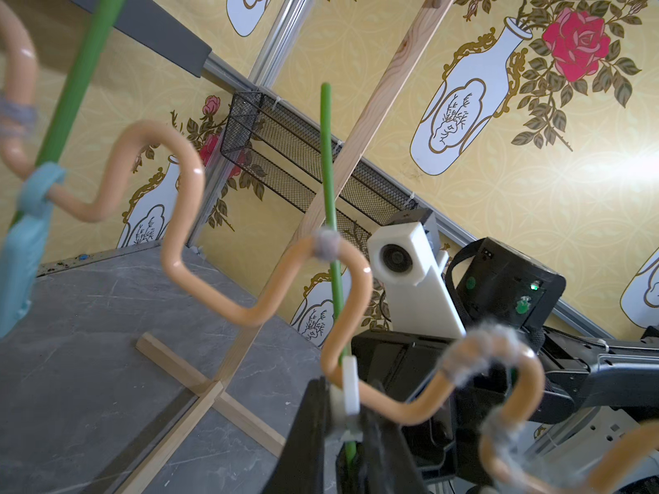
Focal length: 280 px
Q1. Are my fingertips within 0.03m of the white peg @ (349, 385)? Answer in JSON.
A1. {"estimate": true}

